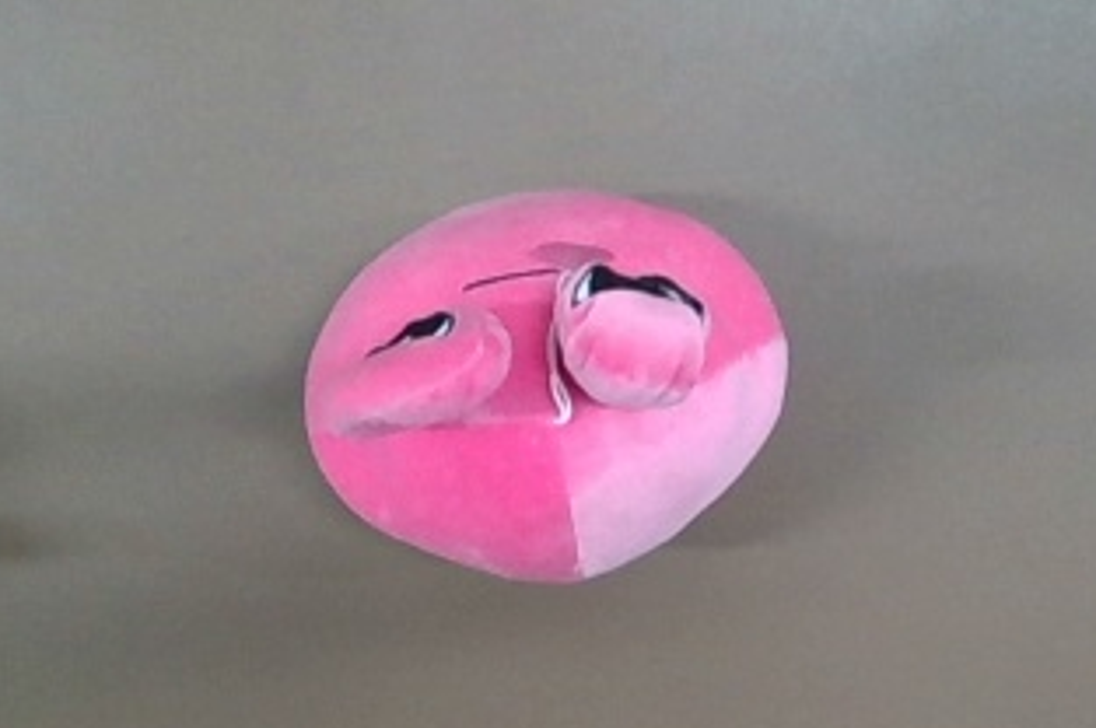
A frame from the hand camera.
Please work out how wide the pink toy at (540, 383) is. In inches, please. 7 inches.
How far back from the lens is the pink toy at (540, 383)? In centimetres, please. 45 centimetres.
